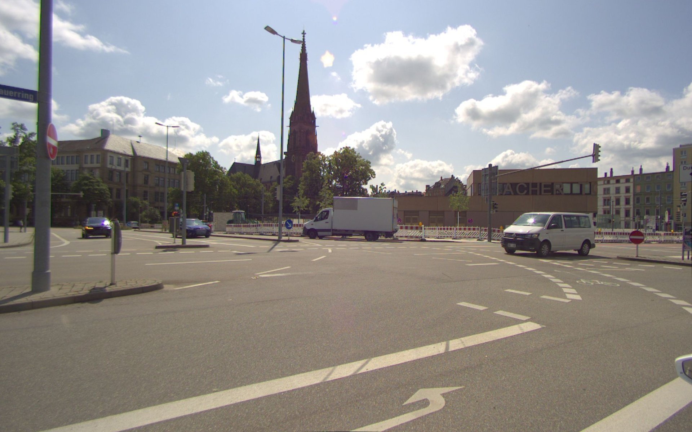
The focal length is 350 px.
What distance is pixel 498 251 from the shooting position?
52.4ft

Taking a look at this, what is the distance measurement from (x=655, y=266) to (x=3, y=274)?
60.2ft

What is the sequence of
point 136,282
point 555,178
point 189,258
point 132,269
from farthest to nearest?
point 555,178
point 189,258
point 132,269
point 136,282

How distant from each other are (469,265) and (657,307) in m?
5.10

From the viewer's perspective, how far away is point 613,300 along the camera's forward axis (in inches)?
263

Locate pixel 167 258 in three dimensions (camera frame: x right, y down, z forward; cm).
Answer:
(-550, 117, 1079)

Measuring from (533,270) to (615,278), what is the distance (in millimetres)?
1907

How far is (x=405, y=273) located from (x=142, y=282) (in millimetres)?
5870

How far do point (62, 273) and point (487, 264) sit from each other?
11.4 metres

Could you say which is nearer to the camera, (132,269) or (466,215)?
(132,269)

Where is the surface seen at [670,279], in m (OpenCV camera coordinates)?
(8.35, 1.52, 9.21)

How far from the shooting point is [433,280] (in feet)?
26.9

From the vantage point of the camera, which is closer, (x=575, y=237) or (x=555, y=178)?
(x=575, y=237)

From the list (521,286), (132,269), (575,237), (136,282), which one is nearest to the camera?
(136,282)

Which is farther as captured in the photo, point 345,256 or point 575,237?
point 575,237

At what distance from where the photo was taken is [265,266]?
31.6 feet

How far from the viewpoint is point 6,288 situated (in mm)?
5864

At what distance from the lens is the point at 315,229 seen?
26.1 meters

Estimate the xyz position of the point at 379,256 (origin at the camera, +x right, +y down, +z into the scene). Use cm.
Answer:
(112, 130, 1280)

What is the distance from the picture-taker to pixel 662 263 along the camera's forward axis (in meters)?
12.8

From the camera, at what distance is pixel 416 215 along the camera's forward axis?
4366 cm

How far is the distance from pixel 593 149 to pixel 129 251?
2569cm

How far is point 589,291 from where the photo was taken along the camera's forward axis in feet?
24.4
